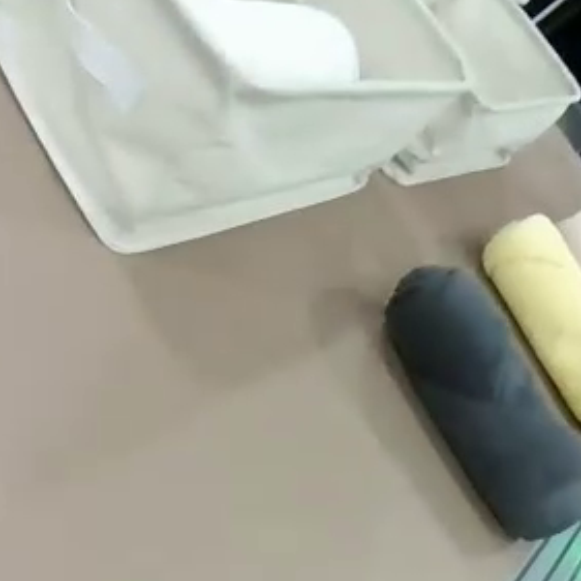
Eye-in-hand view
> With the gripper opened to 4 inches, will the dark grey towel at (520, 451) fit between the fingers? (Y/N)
Y
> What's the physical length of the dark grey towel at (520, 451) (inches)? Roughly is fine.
8 inches
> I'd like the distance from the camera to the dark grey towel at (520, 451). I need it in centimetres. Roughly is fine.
50 centimetres
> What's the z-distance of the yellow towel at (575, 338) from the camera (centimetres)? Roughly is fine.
65 centimetres
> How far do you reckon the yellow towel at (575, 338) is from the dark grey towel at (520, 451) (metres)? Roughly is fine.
0.20 metres
